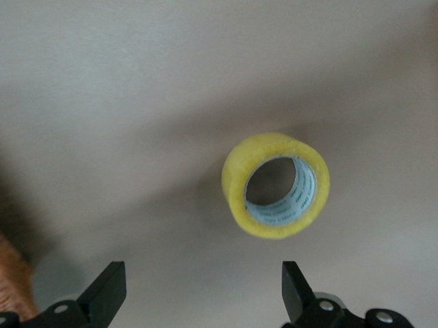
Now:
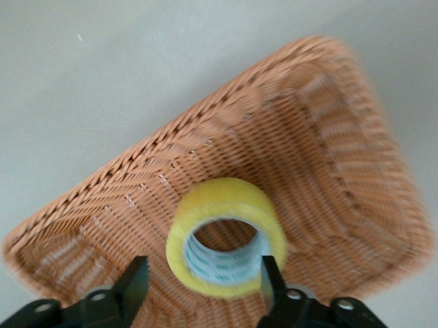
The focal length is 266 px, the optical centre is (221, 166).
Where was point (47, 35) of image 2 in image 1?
out of view
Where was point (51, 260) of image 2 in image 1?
out of view
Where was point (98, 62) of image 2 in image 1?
out of view
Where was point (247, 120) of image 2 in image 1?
out of view
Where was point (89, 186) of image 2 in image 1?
out of view
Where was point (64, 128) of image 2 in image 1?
out of view
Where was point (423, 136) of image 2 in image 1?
[79, 217]
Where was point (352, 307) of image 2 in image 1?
on the gripper
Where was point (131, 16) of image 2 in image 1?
out of view
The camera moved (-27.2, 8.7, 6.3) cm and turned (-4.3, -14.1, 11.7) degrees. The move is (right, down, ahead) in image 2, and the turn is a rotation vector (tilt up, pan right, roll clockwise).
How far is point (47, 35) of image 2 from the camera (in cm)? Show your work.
Same point in image 1: out of view, so can't triangulate
Depth ≈ 22.8 cm
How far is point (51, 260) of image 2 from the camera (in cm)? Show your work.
Same point in image 1: out of view, so can't triangulate
Depth ≈ 26.1 cm
